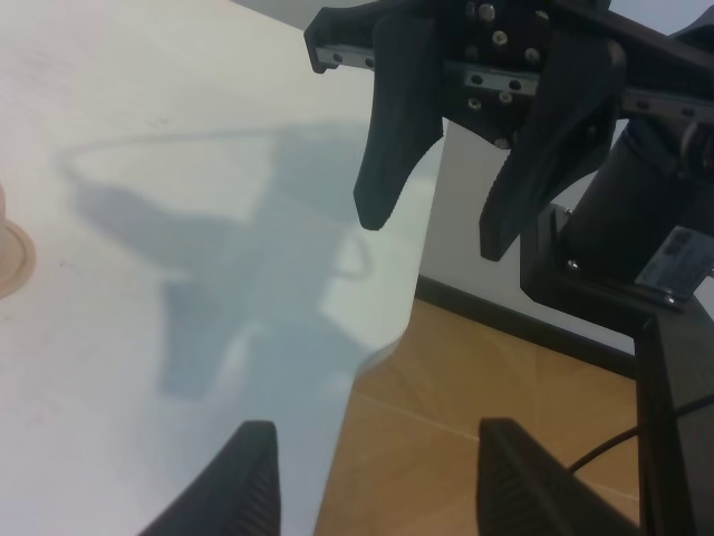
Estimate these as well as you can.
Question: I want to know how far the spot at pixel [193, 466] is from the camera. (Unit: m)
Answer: About 0.329 m from the camera.

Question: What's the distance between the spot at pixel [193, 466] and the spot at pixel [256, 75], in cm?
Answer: They're about 39.7 cm apart.

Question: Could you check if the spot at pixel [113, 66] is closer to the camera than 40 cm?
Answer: no

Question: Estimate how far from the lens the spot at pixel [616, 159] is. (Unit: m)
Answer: Roughly 0.341 m.

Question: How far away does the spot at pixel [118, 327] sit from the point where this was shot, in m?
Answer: Depth: 0.373 m.

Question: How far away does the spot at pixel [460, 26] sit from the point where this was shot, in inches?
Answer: Roughly 9.3 in.

